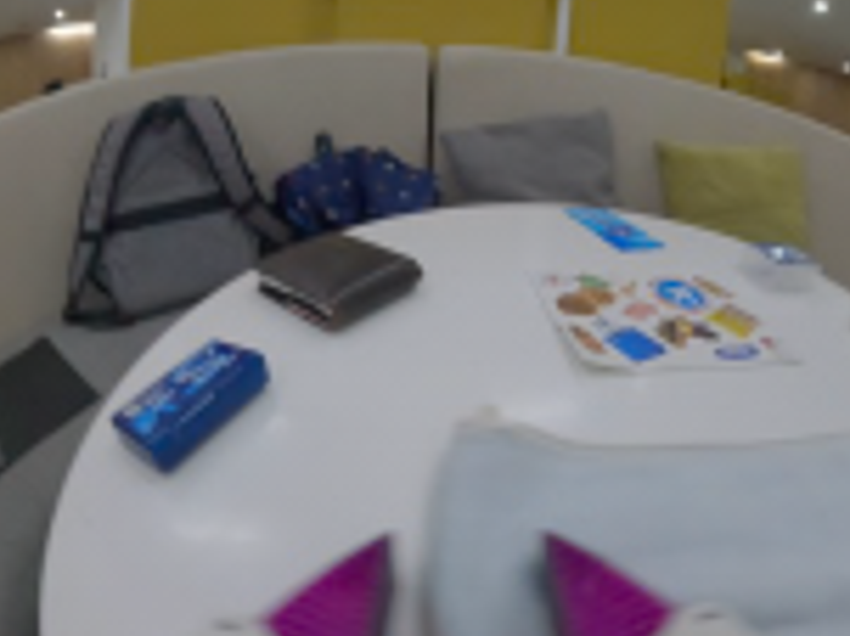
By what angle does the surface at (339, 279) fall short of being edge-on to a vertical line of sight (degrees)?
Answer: 85 degrees
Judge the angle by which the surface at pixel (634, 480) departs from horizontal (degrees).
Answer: 6 degrees
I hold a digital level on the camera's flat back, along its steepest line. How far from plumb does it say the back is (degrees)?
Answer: 31 degrees
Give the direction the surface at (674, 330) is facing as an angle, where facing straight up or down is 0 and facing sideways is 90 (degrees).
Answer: 1 degree
